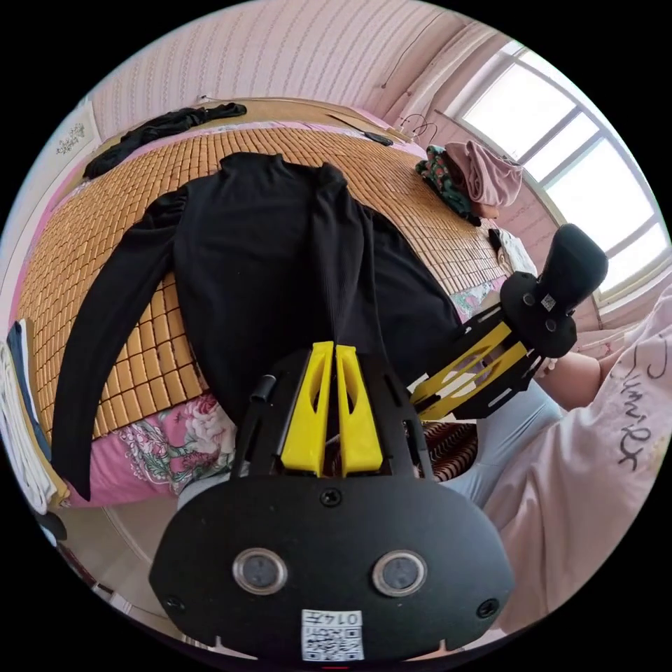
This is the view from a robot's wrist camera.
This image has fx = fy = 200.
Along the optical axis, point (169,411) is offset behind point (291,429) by 11.3cm.
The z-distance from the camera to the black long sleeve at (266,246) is 26.5cm.
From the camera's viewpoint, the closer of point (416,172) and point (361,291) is point (361,291).
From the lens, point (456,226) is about 55.6cm away.
